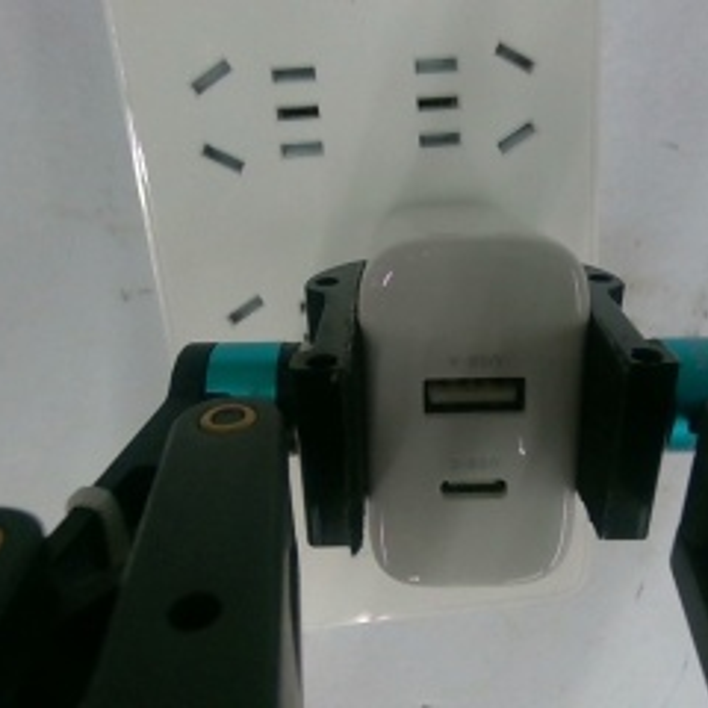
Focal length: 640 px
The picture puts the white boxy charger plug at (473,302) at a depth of 8.5 centimetres.
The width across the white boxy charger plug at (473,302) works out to 2.7 centimetres.
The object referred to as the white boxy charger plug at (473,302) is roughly 4.6 centimetres long.
